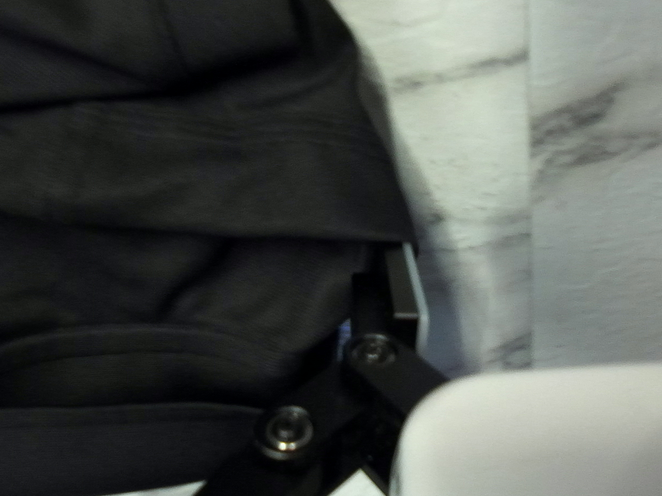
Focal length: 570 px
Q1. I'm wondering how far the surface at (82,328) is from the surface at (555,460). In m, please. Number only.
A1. 0.131

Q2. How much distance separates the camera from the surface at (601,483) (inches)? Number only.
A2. 2.6

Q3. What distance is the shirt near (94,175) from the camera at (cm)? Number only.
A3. 14.3

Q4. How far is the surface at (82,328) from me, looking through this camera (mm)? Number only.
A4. 158

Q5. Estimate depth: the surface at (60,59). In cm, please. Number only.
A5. 13.6

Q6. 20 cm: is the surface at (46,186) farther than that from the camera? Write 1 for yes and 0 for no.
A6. 0

